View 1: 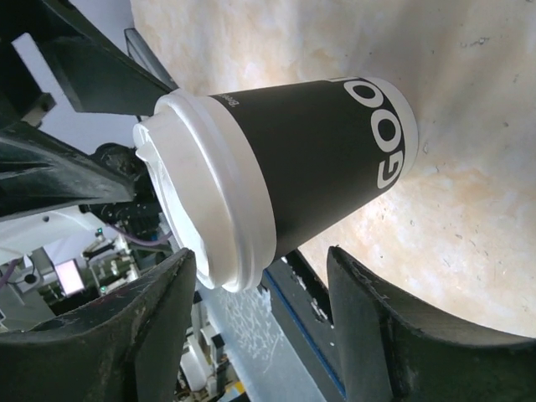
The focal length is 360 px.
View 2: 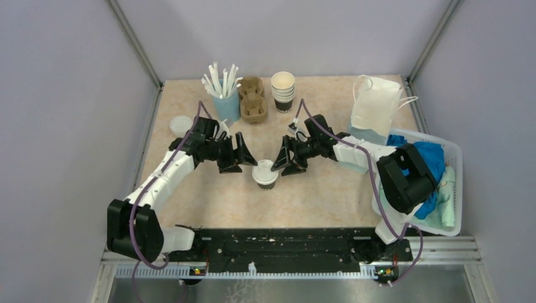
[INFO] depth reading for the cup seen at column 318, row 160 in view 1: 14 cm
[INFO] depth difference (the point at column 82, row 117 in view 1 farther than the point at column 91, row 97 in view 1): 47 cm
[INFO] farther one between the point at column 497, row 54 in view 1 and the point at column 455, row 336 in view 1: the point at column 497, row 54 in view 1
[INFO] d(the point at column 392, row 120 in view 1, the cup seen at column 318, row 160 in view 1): 5 cm
